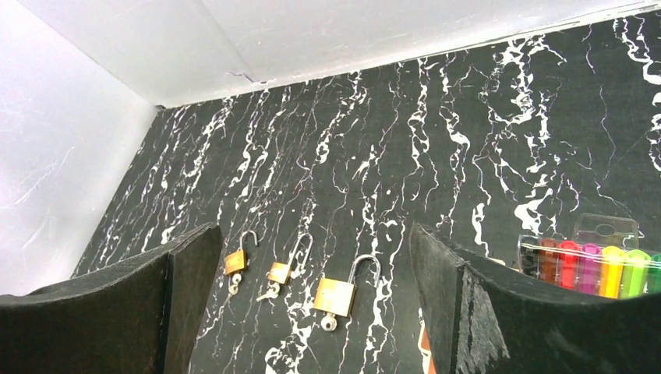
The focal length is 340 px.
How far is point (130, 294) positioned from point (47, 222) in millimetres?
870

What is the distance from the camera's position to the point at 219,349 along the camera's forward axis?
1.559 ft

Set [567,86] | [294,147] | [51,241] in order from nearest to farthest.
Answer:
[567,86], [294,147], [51,241]

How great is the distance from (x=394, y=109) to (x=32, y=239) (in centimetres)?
79.0

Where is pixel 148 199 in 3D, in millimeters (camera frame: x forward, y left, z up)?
(732, 398, -19)

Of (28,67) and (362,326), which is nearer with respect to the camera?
(362,326)

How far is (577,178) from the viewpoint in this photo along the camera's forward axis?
374mm

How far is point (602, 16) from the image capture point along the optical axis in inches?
17.92

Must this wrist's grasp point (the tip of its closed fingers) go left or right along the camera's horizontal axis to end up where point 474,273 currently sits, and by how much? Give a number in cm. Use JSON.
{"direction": "right", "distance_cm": 4.4}

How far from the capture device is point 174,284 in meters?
0.10

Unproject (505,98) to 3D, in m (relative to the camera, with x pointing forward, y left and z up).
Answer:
(0.462, -0.240, 0.127)

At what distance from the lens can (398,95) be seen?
0.55 m

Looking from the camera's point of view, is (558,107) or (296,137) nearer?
(558,107)

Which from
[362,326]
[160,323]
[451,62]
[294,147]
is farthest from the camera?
[294,147]

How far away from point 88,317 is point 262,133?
2.030 ft

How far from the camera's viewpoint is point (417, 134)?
1.637ft

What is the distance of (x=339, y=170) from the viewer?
21.00 inches

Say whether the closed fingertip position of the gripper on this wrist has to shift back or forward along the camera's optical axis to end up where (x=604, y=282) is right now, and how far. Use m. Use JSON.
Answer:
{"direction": "forward", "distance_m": 0.082}

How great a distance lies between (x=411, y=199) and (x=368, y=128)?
0.16 m

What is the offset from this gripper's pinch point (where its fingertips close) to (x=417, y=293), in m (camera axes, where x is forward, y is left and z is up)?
(0.243, -0.108, -0.102)

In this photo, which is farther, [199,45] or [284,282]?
[199,45]

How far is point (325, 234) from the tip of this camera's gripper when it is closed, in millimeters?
341

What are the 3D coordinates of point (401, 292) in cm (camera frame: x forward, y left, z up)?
(40.1, -8.4, -12.1)

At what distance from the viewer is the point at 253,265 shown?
1.703 feet

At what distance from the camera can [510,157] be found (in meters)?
0.42

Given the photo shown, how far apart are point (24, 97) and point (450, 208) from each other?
86.7 centimetres

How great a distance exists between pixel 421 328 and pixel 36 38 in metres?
0.94
